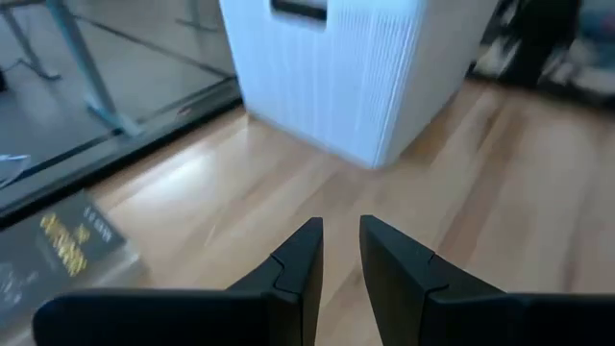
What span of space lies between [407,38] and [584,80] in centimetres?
49.8

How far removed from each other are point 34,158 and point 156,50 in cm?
153.6

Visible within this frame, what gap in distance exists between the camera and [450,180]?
41.7 centimetres

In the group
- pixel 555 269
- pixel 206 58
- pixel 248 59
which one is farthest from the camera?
pixel 206 58

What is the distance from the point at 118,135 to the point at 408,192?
2.172 meters

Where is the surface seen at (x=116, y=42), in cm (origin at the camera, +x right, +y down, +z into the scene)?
(-191.7, -131.9, 306.2)

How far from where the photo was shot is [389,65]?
311mm

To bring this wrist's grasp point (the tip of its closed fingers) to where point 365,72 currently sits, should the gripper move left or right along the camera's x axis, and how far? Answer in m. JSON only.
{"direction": "right", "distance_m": 0.050}

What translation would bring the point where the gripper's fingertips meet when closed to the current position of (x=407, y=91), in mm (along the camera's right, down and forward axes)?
(96, -109, 225)

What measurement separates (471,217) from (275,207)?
0.234 metres

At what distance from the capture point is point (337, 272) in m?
0.310

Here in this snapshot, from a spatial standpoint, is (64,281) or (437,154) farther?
(437,154)

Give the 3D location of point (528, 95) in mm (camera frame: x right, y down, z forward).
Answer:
(432, -158, 610)

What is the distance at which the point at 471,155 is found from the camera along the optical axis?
460 millimetres

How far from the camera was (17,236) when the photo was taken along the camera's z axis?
317 mm

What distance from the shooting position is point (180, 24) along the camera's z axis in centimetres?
350.2

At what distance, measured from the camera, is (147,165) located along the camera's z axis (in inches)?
16.90

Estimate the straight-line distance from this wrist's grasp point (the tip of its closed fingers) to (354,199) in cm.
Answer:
28.1

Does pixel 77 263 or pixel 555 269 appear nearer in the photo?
pixel 77 263

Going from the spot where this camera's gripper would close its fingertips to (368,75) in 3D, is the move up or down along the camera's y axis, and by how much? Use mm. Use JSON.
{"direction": "up", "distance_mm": 126}

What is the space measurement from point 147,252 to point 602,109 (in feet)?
2.478

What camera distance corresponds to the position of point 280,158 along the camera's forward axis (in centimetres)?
44.5

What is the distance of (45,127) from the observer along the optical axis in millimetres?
2112

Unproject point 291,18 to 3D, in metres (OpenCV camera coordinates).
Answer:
(-0.020, -0.177, 0.350)

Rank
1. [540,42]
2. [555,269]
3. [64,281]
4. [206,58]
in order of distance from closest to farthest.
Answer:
[64,281], [555,269], [540,42], [206,58]

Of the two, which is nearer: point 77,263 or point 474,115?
point 77,263

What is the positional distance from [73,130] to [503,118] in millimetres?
2491
